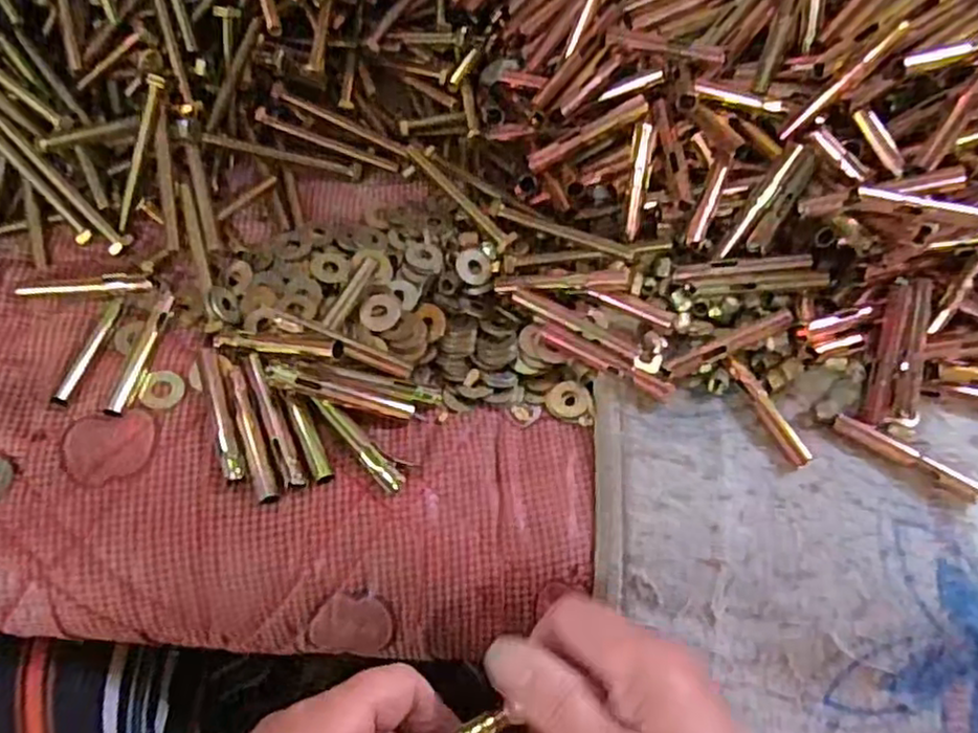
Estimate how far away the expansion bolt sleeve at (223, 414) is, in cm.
31.9
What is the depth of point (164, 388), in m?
0.324
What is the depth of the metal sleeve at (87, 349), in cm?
33.3
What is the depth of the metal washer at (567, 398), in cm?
34.8
